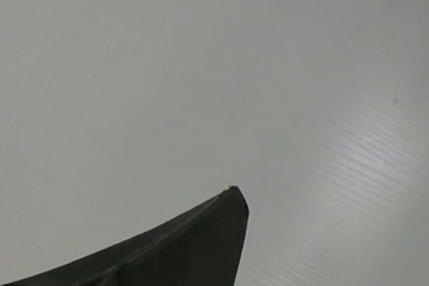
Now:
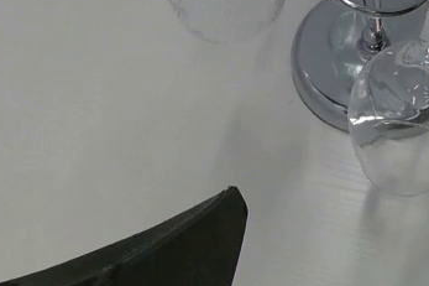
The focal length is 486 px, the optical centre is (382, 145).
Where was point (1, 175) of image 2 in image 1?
[105, 97]
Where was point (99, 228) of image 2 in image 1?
[192, 174]
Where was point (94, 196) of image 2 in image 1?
[192, 141]
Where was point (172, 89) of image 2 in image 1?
[283, 56]
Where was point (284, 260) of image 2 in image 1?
[363, 251]
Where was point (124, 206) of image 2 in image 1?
[219, 159]
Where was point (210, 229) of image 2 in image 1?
on the gripper
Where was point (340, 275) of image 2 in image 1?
[411, 278]
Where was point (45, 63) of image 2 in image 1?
out of view
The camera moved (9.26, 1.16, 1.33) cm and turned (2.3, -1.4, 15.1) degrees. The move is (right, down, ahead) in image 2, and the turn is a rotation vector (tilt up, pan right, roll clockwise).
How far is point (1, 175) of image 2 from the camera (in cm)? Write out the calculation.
In image 1: (105, 97)
Lens distortion: too large to triangulate
Depth by eye ~ 39.7 cm
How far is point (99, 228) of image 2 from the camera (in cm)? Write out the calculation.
In image 1: (192, 174)
Lens distortion: small
Without the rotation = (192, 174) rotated by (-2.3, 1.4, -15.1) degrees = (221, 240)
Disparity in x = 221 - 99 = 122 px
Pixels from centre = 221 - 382 = -161 px
Depth = (focal length * move right - pixels from centre * move ahead) / disparity = (486 * 9.26 - (-161) * 1.33) / 122 = (4500.36 - (-214.13)) / 122 = 4714.49 / 122 = 38.6 cm
